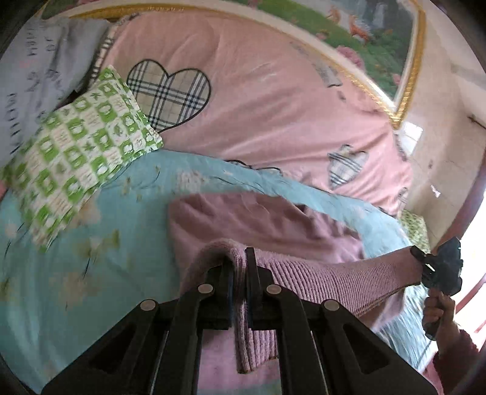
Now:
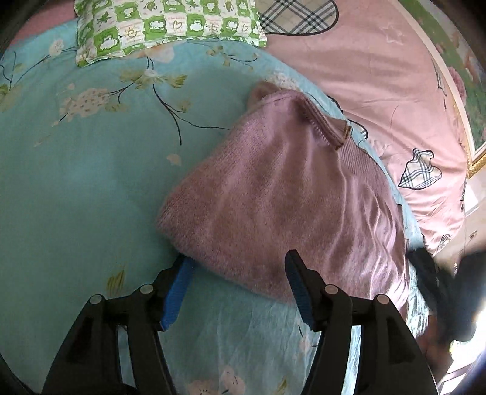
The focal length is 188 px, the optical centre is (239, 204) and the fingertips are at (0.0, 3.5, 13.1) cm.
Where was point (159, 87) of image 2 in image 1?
[107, 255]
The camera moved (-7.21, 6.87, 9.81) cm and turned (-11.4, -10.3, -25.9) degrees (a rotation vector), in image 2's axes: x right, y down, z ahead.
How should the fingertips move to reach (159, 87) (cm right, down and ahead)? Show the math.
Match in image 1: (107, 255)
Lens distortion: too large to triangulate
Estimated depth: about 15.8 cm
Right of the camera: about -8.4 cm
Down from the camera: about -12.4 cm
Offset = (right, down, depth) - fingertips = (-8.4, -12.4, 15.8) - (0.0, 3.5, 13.1) = (-8.4, -15.9, 2.7) cm
Between the fingers? no
